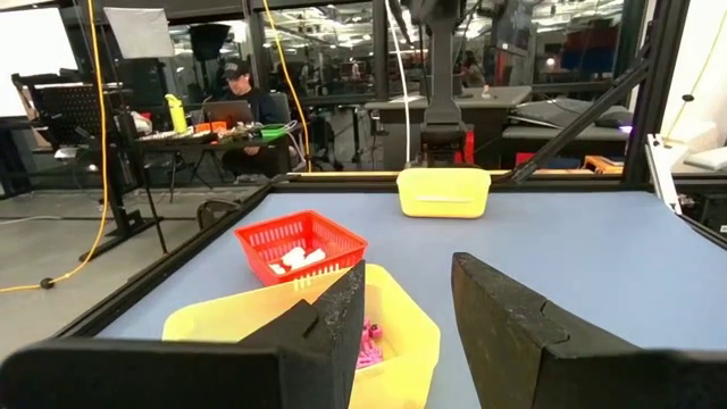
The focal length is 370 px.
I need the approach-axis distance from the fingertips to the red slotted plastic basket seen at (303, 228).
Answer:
Still 388 millimeters.
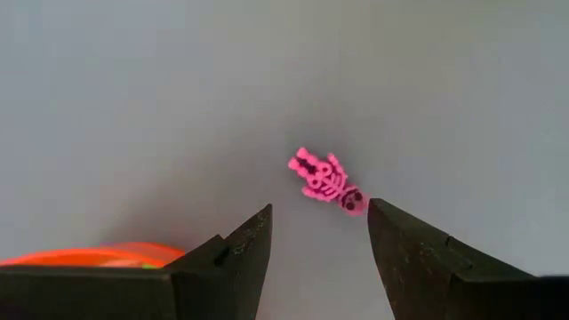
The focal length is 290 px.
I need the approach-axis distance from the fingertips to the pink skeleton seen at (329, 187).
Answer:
Still 6 millimeters.
